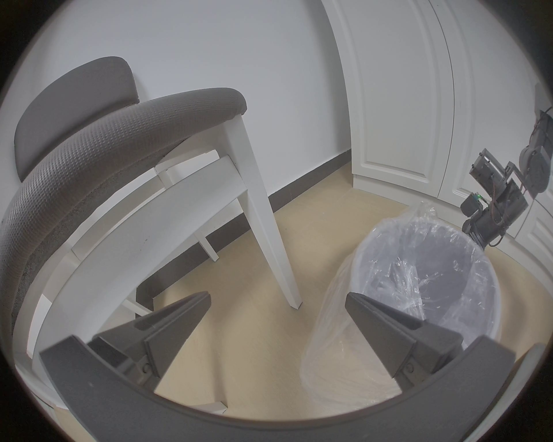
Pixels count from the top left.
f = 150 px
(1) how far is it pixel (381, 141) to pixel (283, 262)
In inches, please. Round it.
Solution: about 24 in
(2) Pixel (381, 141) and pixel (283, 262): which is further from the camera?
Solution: pixel (381, 141)
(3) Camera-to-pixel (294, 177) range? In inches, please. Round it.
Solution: about 29 in
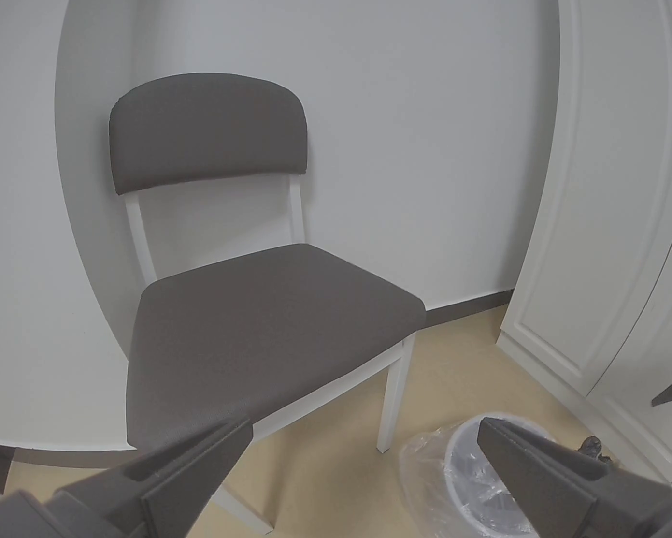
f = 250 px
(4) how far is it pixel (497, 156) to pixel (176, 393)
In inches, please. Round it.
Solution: about 41 in
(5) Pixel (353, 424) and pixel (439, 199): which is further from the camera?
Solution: pixel (439, 199)
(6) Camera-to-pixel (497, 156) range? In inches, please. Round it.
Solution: about 29 in
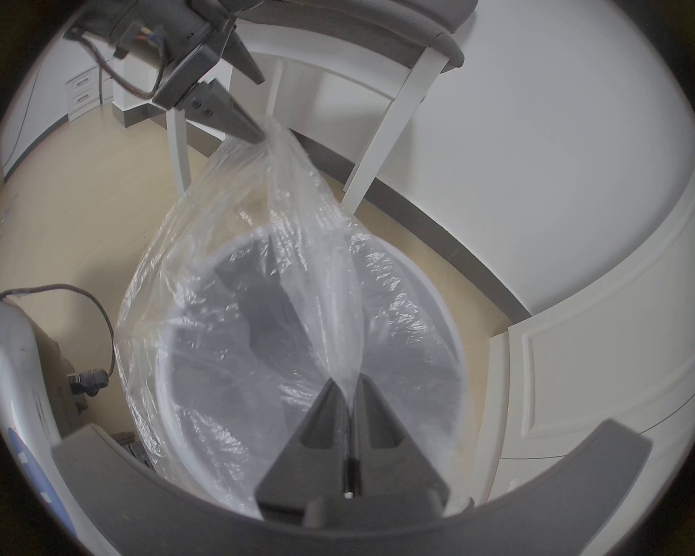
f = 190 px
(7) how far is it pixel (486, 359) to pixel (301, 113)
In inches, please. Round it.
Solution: about 42 in
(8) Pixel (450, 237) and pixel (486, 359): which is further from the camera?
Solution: pixel (450, 237)
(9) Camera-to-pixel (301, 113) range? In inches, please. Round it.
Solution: about 21 in
